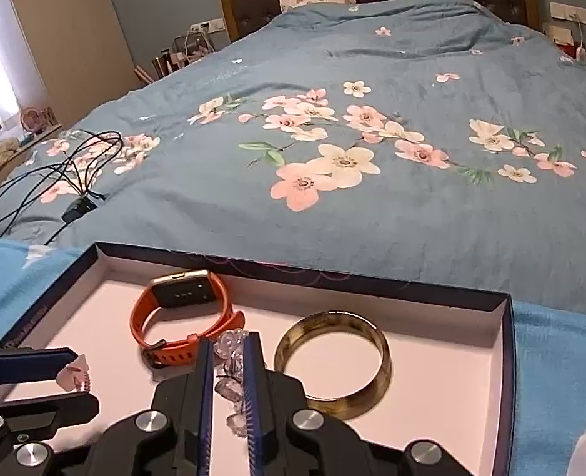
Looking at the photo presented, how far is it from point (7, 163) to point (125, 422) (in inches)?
93.77

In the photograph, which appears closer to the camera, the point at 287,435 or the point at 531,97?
the point at 287,435

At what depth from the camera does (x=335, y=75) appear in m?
0.83

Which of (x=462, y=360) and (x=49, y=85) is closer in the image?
(x=462, y=360)

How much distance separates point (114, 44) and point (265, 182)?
266.9cm

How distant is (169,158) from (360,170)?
301 mm

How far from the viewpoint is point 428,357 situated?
193 mm

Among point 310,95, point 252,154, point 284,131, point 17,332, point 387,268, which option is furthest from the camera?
point 310,95

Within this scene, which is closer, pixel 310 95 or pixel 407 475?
pixel 407 475

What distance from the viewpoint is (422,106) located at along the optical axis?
0.72 m

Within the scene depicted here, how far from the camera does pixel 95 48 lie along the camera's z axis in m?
2.24

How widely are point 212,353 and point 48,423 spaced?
84 mm

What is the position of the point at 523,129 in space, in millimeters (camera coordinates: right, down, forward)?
(448, -205, 617)

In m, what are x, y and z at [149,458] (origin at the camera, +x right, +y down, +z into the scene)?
(-0.028, 0.046, 0.066)

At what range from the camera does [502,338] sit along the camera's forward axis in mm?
173

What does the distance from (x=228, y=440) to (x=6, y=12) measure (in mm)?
2717

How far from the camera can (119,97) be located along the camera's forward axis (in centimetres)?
253.7

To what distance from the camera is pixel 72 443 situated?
0.556ft

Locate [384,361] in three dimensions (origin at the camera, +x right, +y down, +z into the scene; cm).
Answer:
(4.8, 6.2, 18.5)

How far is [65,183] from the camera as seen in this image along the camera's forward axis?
29.46 inches

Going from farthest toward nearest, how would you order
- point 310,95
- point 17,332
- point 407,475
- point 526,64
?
point 526,64
point 310,95
point 17,332
point 407,475

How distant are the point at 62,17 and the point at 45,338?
104.72 inches

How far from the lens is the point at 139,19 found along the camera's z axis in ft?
7.62
